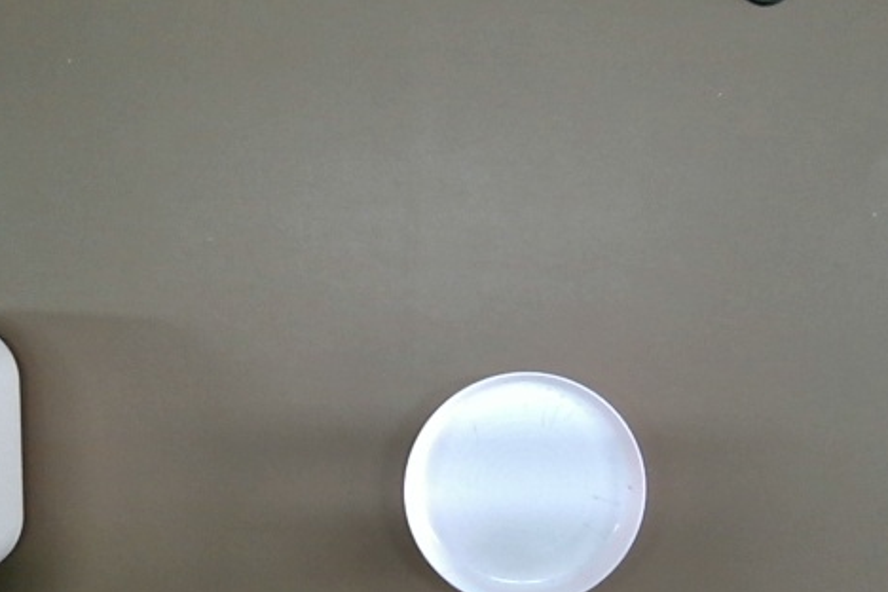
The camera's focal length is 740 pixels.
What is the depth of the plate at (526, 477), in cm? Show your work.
Actual size ~ 18.5 cm
Opposite edges: (405, 490), (646, 490)
Size in the image = 646 - 405 = 241 px
Distance = focal length * actual size / size in the image = 740 * 18.5 / 241 = 56.8 cm
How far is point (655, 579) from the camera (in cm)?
58.9
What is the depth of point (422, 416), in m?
0.575
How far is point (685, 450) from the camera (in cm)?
57.8
